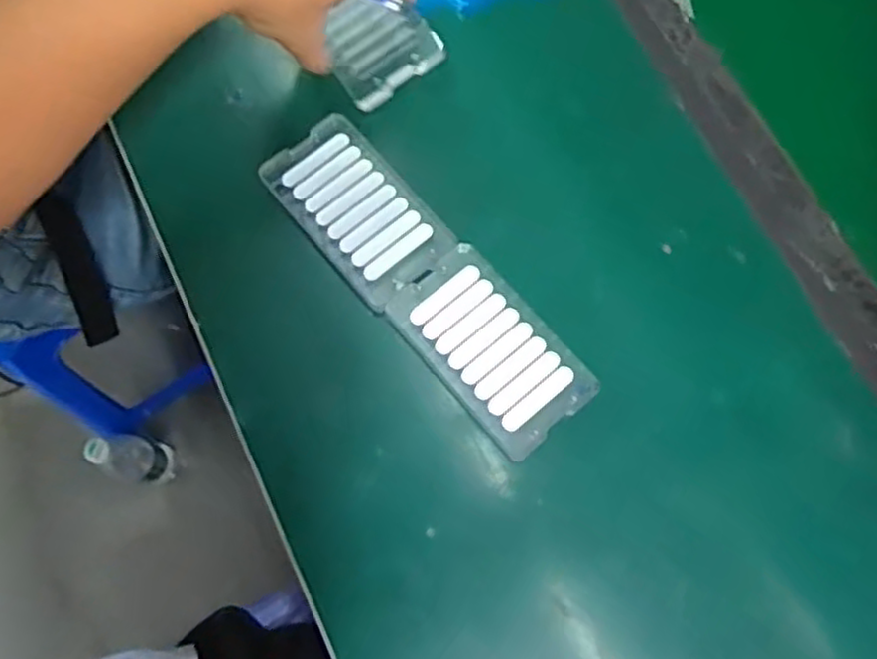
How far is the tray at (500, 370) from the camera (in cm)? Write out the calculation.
Opposite edges: (423, 274), (556, 423)
Actual span ≈ 11.9 cm
Span in the image = √((556 − 423)² + (423 − 274)²) = 200 px
Focal length ≈ 730 px
Depth = focal length × actual span ÷ span in the image = 730 × 11.9 ÷ 200 = 43.4 cm
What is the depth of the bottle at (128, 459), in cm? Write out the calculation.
Opposite edges: (82, 449), (175, 465)
Actual span ≈ 13.1 cm
Span in the image = √((175 − 82)² + (465 − 449)²) = 94 px
Depth = focal length × actual span ÷ span in the image = 730 × 13.1 ÷ 94 = 101.7 cm
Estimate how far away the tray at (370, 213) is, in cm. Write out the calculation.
Opposite edges: (297, 143), (415, 275)
Actual span ≈ 11.2 cm
Span in the image = √((415 − 297)² + (275 − 143)²) = 177 px
Depth = focal length × actual span ÷ span in the image = 730 × 11.2 ÷ 177 = 46.2 cm
